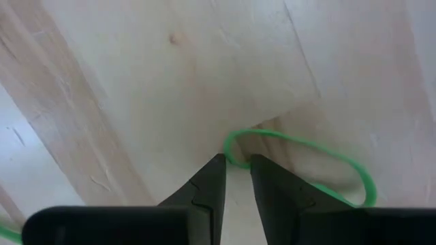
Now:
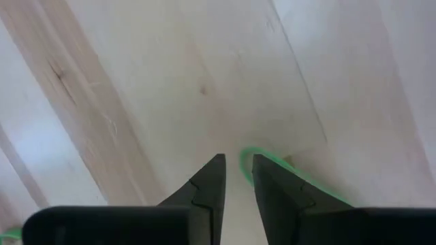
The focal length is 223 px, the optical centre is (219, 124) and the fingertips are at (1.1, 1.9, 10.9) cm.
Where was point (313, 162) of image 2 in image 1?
[303, 124]
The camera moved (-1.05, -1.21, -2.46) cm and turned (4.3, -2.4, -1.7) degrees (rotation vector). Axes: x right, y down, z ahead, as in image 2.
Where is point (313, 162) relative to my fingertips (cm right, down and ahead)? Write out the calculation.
Same point in image 1: (303, 124)
Lens distortion: small
Corrected for the turn = (303, 124) rotated by (-4.3, 2.4, 1.7) degrees = (314, 144)
Parallax in y = 144 - 162 = -18 px
Pixels from centre = 144 - 124 = 20 px
Depth = (focal length · move down - pixels from centre · move ahead) / parallax = (223 · (-1.21) - 20 · (-2.46)) / (-18) = (-269.83 - (-49.2)) / (-18) = -220.63 / (-18) = 12.3 cm
Right of the camera = (x - centre x) · depth / focal length = (313 - 219) · 12.3 / 223 = 5.2 cm
Down from the camera = (y - centre y) · depth / focal length = (162 - 124) · 12.3 / 223 = 2.1 cm
From the fingertips = (right, down, depth) - fingertips = (5.2, 2.1, 12.3) - (1.1, 1.9, 10.9) = (4.1, 0.2, 1.4) cm
Between the fingers? maybe
